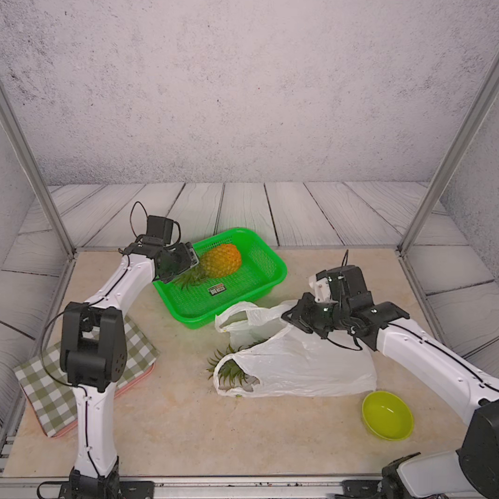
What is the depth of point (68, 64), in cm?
83.0
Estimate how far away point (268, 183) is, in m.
1.088
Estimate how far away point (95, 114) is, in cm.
92.4
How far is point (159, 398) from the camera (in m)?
0.899
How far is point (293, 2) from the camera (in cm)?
74.7
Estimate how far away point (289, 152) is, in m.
1.008
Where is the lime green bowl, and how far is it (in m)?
(387, 416), 0.854 m
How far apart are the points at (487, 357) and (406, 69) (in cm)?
74.0
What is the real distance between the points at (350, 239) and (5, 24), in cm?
113.3
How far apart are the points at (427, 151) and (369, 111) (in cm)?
22.2
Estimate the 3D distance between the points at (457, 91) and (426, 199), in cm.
31.9
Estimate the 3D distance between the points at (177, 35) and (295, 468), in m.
1.005
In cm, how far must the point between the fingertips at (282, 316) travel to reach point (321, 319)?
13.2
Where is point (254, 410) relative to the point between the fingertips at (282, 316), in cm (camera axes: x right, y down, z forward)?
-6.2, 23.7, 3.4
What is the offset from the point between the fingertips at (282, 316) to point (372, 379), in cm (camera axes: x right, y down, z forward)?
22.5, 15.8, 2.4
